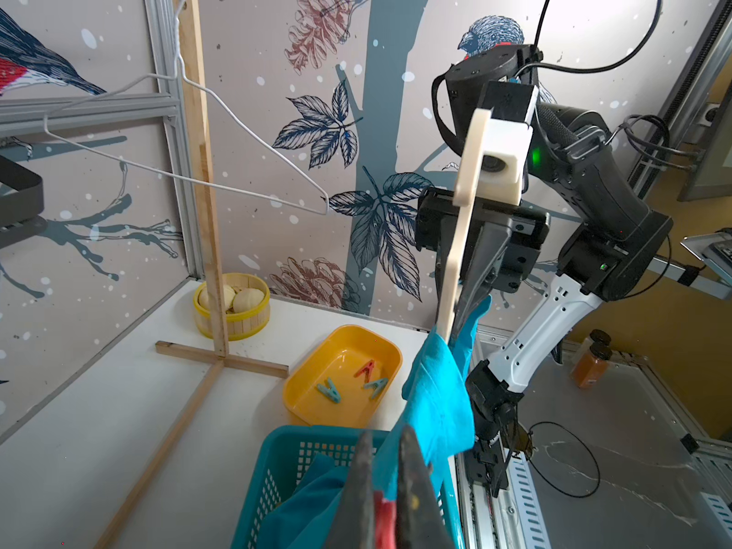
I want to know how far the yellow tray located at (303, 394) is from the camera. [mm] I'd estimate 614 millimetres.
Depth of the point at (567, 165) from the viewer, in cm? Its depth is about 28.5 centimetres.
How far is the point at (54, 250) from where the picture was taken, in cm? Estimated at 57.1 centimetres.
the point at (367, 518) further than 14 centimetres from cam No.
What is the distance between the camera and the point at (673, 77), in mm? About 541 millimetres.
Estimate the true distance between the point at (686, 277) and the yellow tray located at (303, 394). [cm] Around 82.7 centimetres, point to point.
